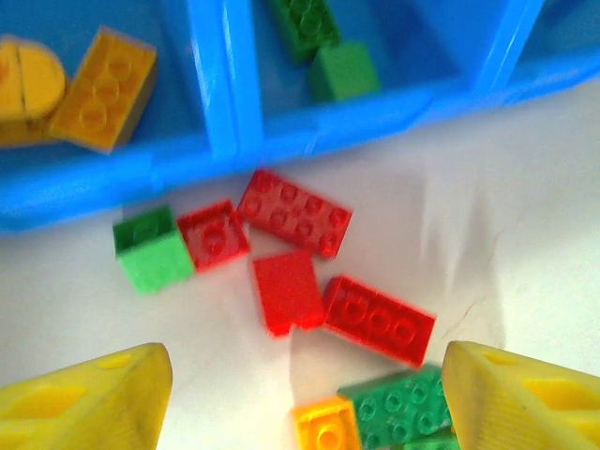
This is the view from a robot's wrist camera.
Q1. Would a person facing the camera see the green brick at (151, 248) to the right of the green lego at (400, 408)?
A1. yes

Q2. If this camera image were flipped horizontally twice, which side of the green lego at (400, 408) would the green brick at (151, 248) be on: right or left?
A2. left

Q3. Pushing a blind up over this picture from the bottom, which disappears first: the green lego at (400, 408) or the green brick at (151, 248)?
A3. the green lego

